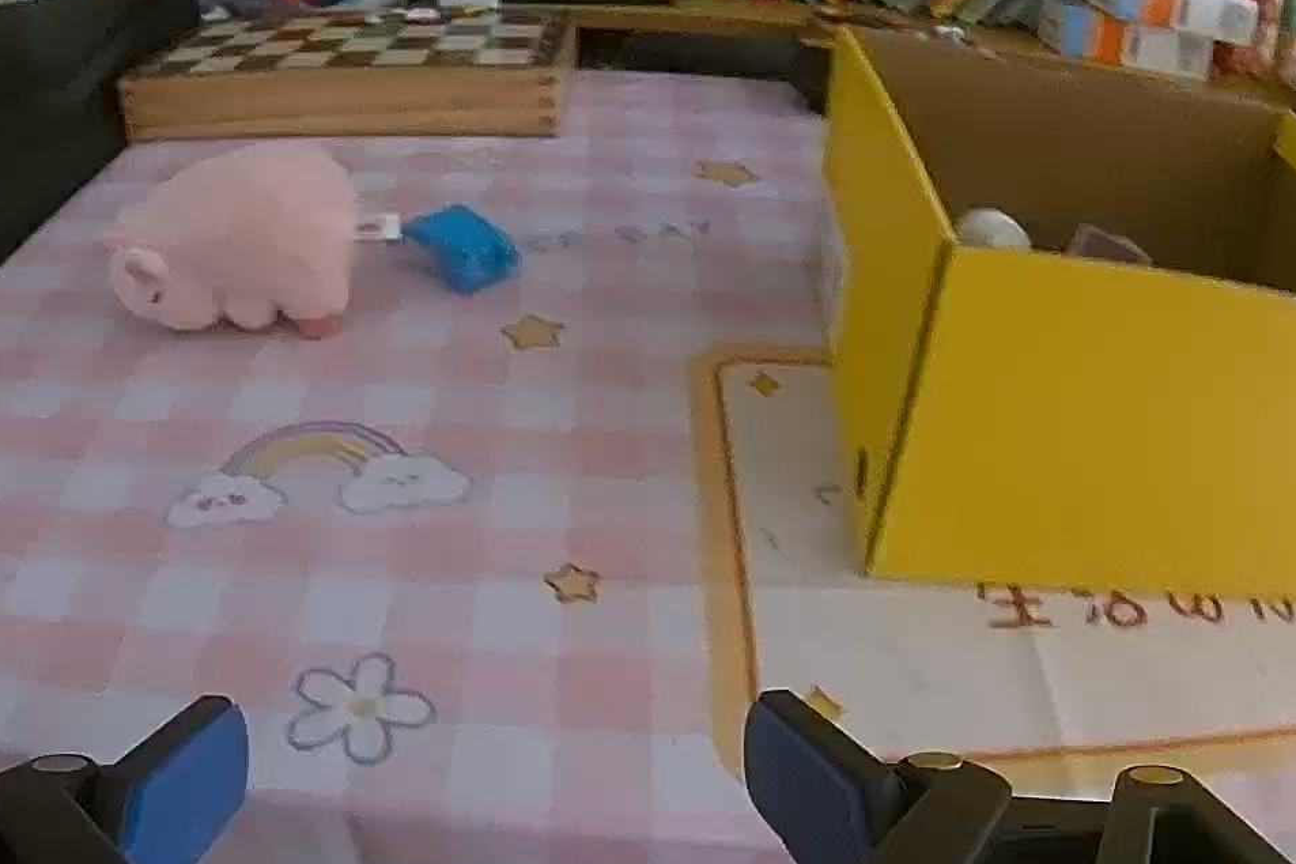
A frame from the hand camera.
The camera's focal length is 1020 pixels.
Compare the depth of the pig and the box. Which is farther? the pig
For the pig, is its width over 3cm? yes
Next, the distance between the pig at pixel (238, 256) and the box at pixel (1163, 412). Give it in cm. 32.7cm
